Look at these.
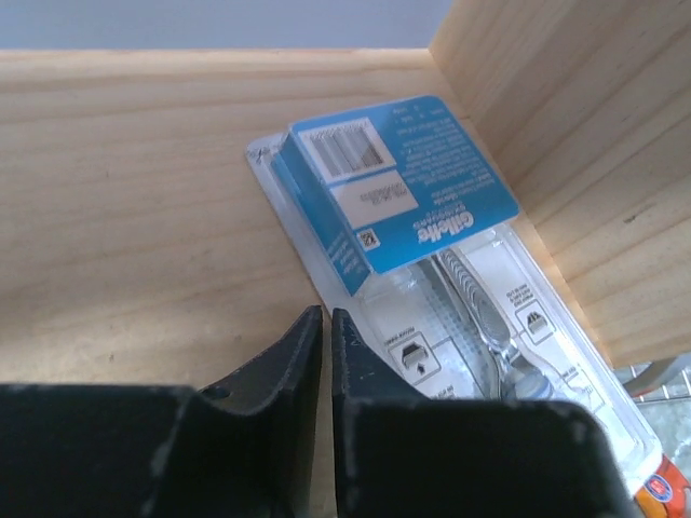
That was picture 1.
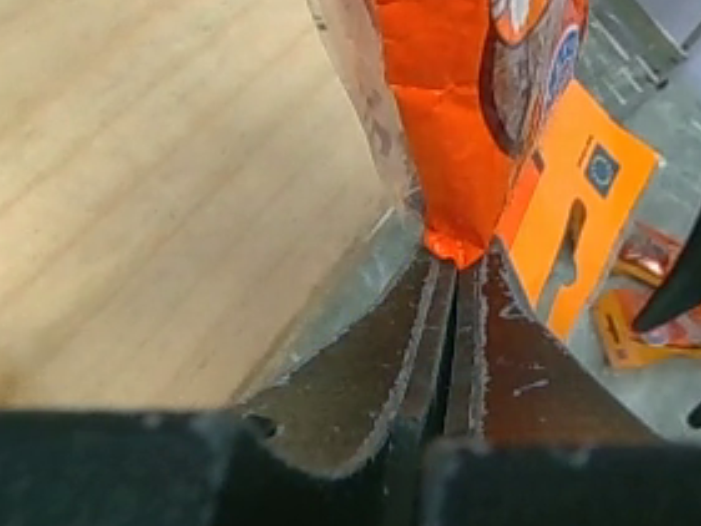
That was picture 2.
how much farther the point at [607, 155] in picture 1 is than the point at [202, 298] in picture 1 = 2 centimeters
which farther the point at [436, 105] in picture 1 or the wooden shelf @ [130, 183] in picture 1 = the point at [436, 105] in picture 1
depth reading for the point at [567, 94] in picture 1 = 18 centimeters
